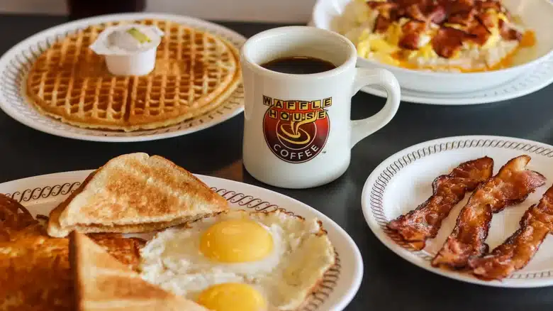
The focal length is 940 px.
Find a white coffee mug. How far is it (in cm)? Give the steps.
Location: (305, 107)
Opposite edges: (286, 187), (324, 30)
Apparent span = √((324 - 286)² + (187 - 30)²) = 162 px
Real span ≈ 11.3 cm
Depth = focal length × real span / apparent span = 940 × 11.3 / 162 = 65.6 cm
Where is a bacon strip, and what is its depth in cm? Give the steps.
Location: (484, 210)
Opposite edges: (440, 265), (529, 157)
Apparent span = √((529 - 440)² + (265 - 157)²) = 140 px
Real span ≈ 9.6 cm
Depth = focal length × real span / apparent span = 940 × 9.6 / 140 = 64.5 cm
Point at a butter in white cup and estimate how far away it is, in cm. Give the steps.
Location: (128, 48)
Opposite edges: (92, 50), (157, 47)
Apparent span = √((157 - 92)² + (50 - 47)²) = 65 px
Real span ≈ 5.4 cm
Depth = focal length × real span / apparent span = 940 × 5.4 / 65 = 78.1 cm
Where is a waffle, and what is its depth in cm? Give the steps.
Location: (135, 96)
Opposite edges: (27, 90), (239, 71)
Apparent span = √((239 - 27)² + (90 - 71)²) = 213 px
Real span ≈ 17.6 cm
Depth = focal length × real span / apparent span = 940 × 17.6 / 213 = 77.7 cm
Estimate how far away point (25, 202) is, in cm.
63.5
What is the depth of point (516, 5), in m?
0.896
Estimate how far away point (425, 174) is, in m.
0.685
